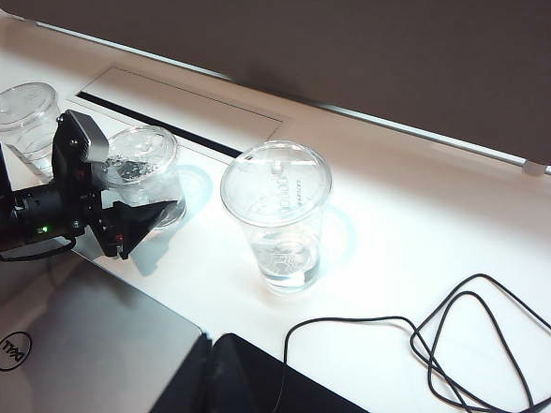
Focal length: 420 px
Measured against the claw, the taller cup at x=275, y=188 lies right.
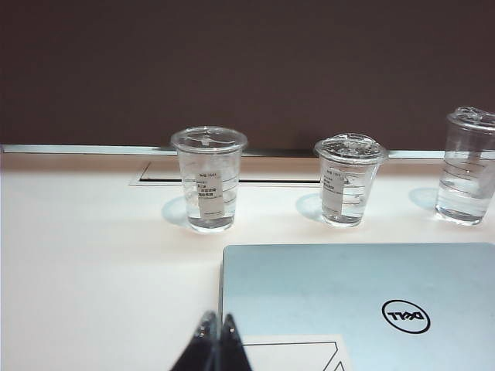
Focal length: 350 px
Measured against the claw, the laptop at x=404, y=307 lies right.
